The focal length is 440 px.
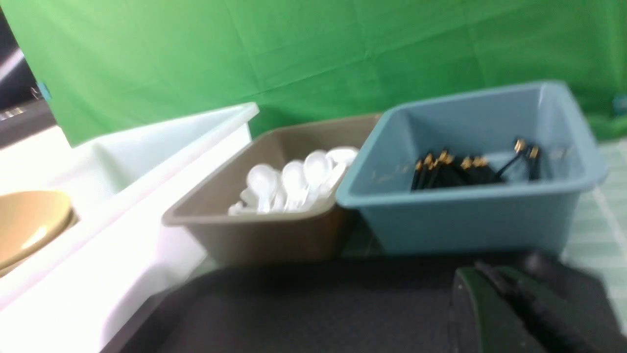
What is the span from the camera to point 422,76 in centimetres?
65.4

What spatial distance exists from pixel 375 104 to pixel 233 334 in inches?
16.17

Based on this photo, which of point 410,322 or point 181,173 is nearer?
point 410,322

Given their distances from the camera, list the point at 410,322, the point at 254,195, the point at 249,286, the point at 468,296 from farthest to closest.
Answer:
the point at 254,195 > the point at 249,286 > the point at 410,322 > the point at 468,296

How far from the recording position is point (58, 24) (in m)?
0.814

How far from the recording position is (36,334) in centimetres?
39.4

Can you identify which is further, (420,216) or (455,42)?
(455,42)

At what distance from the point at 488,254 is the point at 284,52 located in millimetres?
451

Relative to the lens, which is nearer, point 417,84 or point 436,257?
point 436,257

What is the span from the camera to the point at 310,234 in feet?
1.509

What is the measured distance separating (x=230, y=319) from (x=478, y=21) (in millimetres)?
489

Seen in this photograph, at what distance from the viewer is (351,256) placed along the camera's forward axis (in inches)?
20.20

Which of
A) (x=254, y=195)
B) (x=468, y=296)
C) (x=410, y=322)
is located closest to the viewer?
(x=468, y=296)

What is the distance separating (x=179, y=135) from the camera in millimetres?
766

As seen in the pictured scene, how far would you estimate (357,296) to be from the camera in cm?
43.8

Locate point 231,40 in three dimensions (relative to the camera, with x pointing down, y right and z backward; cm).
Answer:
(-23.3, -14.7, -72.2)

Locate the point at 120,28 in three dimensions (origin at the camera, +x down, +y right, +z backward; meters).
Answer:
(-0.272, -0.352, -0.776)

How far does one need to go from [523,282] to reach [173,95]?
79.6 cm

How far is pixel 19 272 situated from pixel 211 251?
18.7cm

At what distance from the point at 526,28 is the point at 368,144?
26.2 cm

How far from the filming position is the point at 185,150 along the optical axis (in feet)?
1.904

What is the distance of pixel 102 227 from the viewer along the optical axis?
444 millimetres

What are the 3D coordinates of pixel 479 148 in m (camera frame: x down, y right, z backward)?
(-0.051, 0.225, -0.638)
